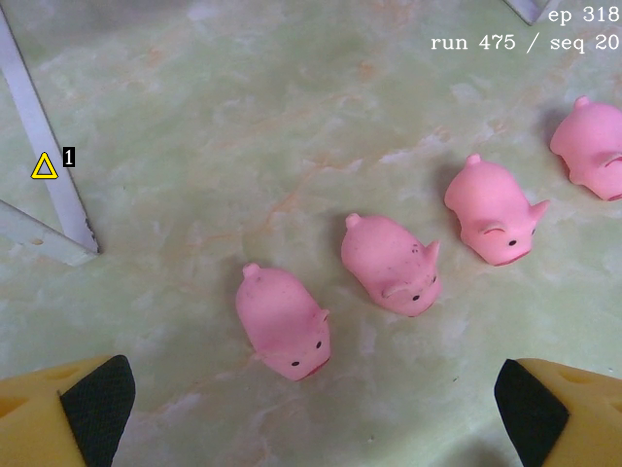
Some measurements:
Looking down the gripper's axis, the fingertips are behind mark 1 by 11.6 cm.
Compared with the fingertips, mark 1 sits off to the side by 14.1 cm to the left.
